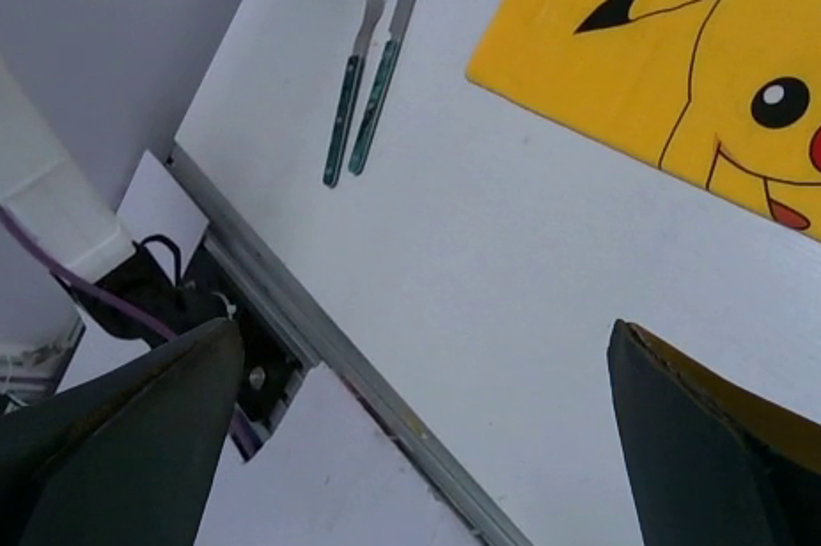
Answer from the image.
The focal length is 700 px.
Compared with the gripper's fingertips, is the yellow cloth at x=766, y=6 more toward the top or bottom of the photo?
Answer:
Top.
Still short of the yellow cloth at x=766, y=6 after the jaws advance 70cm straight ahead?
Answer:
No.
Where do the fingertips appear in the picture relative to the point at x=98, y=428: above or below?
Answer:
Above.
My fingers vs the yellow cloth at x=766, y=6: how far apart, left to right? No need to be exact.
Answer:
Right: 18cm.
